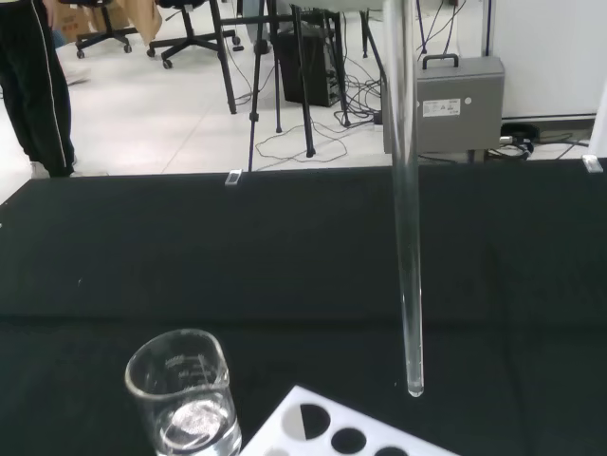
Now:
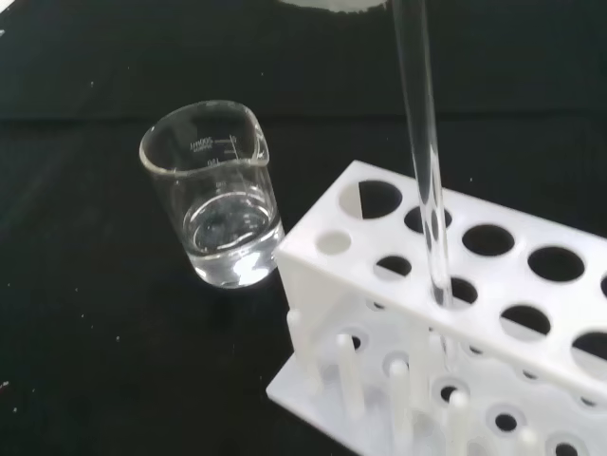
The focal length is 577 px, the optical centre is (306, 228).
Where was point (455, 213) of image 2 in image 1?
[369, 436]
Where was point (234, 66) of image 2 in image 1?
[205, 266]
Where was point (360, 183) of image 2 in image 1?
[301, 405]
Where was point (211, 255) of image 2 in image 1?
[177, 454]
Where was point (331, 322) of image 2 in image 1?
out of view
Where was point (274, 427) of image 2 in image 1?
out of view
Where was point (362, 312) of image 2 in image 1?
out of view
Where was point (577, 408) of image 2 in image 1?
out of view
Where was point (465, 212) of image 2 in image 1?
[376, 435]
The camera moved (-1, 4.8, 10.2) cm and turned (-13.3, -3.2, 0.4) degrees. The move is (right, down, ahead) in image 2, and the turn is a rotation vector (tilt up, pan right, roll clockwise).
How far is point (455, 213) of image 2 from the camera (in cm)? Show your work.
In image 1: (369, 436)
Lens distortion: small
With the camera's turn undone = (369, 436) rotated by (13.3, 3.2, -0.4) degrees = (399, 294)
Disparity in y = 294 − 213 = 81 px
Pixels from centre = 294 − 228 = 66 px
Depth = (focal length × move down − pixels from centre × move ahead) ÷ disparity = (577 × 4.8 − 66 × 10.2) ÷ 81 = (2769.6 − 673.2) ÷ 81 = 2096.4 ÷ 81 = 25.9 cm
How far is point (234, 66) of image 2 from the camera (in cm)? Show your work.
In image 1: (205, 266)
Lens distortion: small
With the camera's turn undone = (205, 266) rotated by (13.3, 3.2, -0.4) degrees = (237, 132)
Disparity in y = 132 − 66 = 66 px
Pixels from centre = 132 − 228 = -96 px
Depth = (focal length × move down − pixels from centre × move ahead) ÷ disparity = (577 × 4.8 − (-96) × 10.2) ÷ 66 = (2769.6 − (-979.2)) ÷ 66 = 3748.8 ÷ 66 = 56.8 cm
